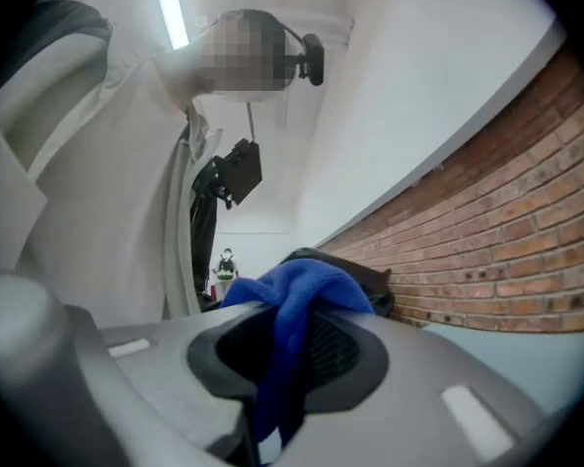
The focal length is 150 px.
- Pixel (284, 363) from pixel (273, 228), distance? Give it in centimeters. Number only.
= 361.1
- Is pixel (358, 146) or is pixel (273, 228) the farther one from the camera?
= pixel (273, 228)
- is pixel (284, 363) further away than 4 cm from cam
Return a boolean.
= True
- Which of pixel (259, 262) and pixel (351, 139) is at the front, depth-wise?
= pixel (351, 139)
- What's the camera's distance to pixel (369, 192)? Give it in centimeters. Number only.
= 82.3
- For this image, determine the depth of pixel (297, 319). Give it in centimeters. Number only.
= 9.1
- What's the length of the vector from pixel (369, 192) to pixel (358, 146)? Give it in centimeters. Number only.
= 33.0
